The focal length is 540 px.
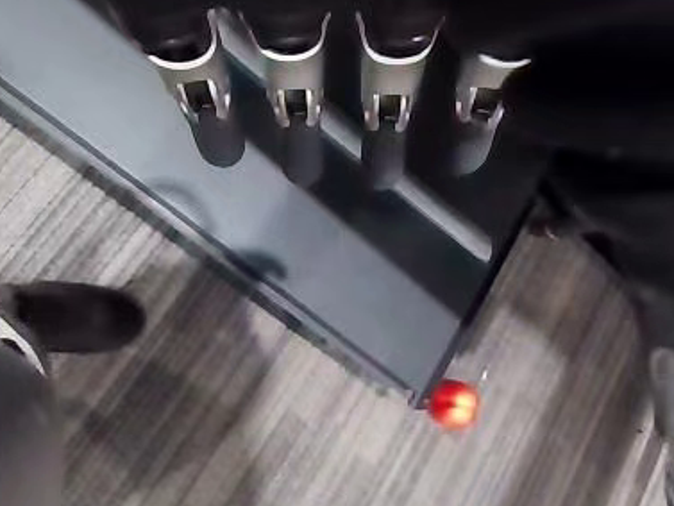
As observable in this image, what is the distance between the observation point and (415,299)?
1.791 ft

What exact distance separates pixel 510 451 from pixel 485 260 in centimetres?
32.4

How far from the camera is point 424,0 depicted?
71 millimetres

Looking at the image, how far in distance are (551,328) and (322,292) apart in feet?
1.472

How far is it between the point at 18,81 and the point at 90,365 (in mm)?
271

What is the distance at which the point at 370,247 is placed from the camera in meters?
0.533

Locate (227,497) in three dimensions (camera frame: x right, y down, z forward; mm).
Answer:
(-120, 272, 586)

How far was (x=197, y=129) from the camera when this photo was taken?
14.3 cm

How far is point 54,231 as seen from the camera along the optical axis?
0.553 metres

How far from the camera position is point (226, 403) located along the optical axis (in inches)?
23.56

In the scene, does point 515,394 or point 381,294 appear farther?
point 515,394

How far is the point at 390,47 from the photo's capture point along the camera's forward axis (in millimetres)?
114

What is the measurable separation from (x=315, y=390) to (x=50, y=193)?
34.8 centimetres

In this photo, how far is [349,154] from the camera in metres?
0.534

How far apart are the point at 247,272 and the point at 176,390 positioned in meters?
0.187

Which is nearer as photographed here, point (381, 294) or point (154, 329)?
point (381, 294)

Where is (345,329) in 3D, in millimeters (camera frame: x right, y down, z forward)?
(10, 74, 514)

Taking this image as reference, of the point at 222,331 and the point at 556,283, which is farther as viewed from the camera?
the point at 556,283

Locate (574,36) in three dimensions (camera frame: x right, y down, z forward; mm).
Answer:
(27, -24, 62)

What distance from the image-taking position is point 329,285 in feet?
1.678

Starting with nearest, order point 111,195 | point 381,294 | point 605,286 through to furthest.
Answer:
point 381,294 < point 111,195 < point 605,286

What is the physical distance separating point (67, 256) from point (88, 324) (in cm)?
7.2

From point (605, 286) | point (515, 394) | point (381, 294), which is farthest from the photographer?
point (605, 286)
